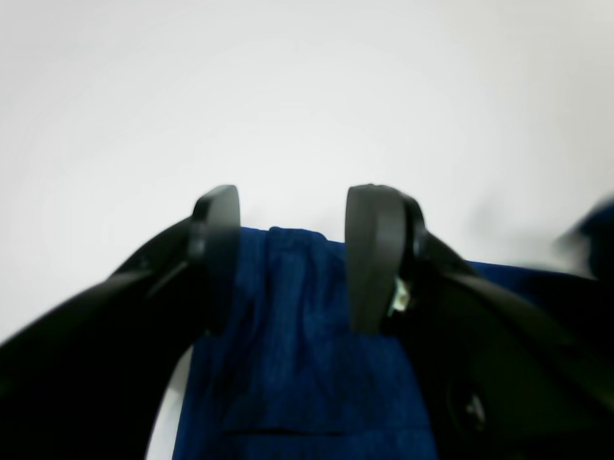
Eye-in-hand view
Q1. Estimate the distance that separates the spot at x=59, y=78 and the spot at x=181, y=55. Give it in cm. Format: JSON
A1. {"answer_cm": 7.2}

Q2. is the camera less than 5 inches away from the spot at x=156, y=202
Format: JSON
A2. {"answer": false}

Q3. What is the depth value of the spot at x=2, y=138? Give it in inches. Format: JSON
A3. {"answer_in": 6.8}

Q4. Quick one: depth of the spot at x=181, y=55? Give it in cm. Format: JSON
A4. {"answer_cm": 22.6}

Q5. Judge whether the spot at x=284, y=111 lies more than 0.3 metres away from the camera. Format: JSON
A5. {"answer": false}

